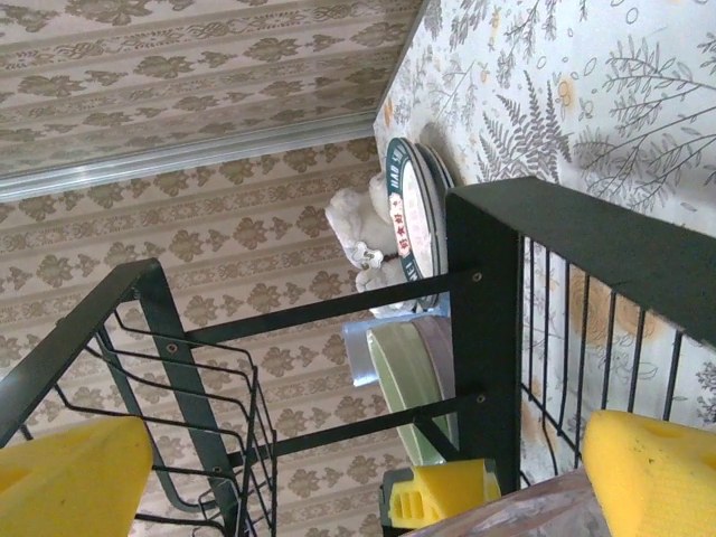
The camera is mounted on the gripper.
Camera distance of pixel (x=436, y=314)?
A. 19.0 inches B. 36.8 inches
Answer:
A
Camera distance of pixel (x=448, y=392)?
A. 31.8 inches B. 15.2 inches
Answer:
B
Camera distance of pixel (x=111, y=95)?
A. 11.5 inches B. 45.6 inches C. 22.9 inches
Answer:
C
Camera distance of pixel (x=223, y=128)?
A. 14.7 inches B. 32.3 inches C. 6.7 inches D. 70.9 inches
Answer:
B
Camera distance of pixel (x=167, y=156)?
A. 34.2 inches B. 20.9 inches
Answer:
A
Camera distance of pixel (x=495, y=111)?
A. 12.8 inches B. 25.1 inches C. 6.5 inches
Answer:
A
